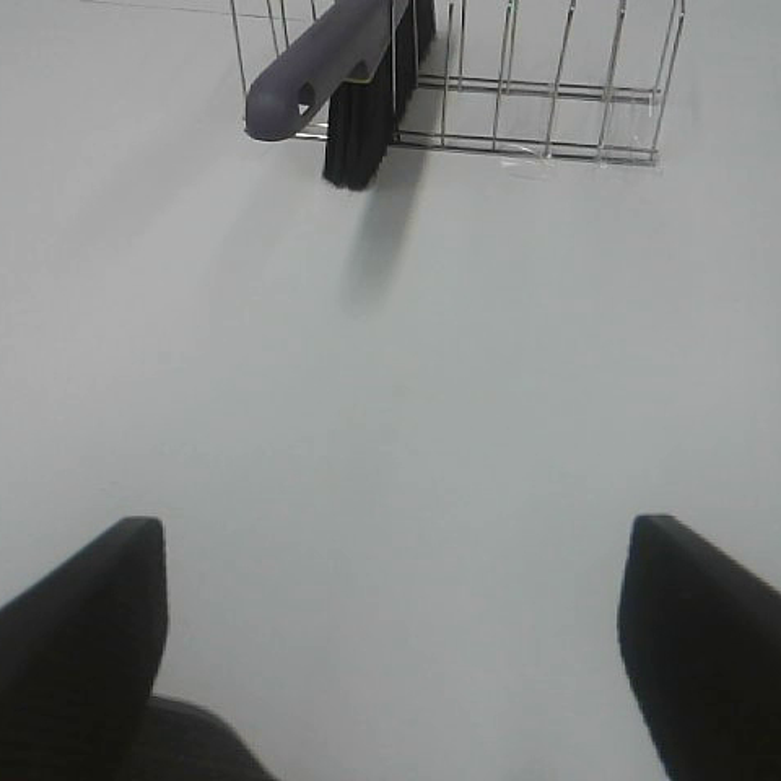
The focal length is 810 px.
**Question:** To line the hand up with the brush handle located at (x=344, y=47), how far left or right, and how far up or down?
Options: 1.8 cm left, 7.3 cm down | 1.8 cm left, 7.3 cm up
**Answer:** 1.8 cm left, 7.3 cm up

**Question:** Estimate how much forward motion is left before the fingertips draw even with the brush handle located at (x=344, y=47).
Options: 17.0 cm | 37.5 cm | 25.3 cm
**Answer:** 37.5 cm

